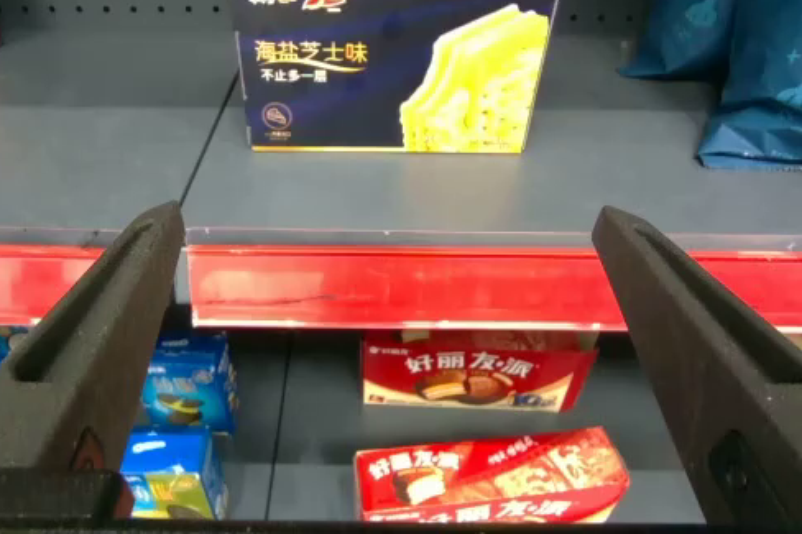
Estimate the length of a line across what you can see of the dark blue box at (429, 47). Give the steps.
Actual size ≈ 17.0 cm
Edges: (236, 45), (548, 49)
Apparent size = sqrt((548 - 236)^2 + (49 - 45)^2) = 312 px
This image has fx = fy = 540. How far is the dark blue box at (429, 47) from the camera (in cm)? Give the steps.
Depth = focal length * actual size / apparent size = 540 * 17.0 / 312 = 29.4 cm
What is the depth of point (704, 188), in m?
0.307
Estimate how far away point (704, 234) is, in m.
0.273
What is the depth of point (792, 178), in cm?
31.5
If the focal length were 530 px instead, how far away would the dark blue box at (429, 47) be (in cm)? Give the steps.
Depth = focal length * actual size / apparent size = 530 * 17.0 / 312 = 28.9 cm
